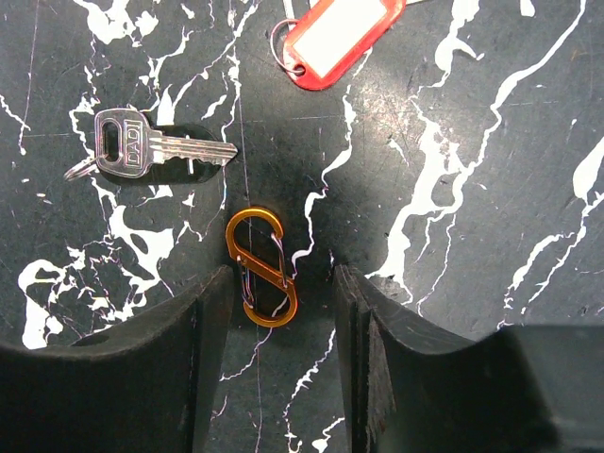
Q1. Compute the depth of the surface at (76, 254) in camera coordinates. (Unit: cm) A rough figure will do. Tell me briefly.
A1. Around 15 cm.

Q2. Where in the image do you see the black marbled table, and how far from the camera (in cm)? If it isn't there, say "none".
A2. (454, 113), 13 cm

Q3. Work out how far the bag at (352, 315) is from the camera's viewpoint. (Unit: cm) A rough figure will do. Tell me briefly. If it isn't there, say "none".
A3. none

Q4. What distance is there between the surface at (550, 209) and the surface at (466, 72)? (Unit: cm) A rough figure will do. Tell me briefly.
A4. It comes to 6 cm.

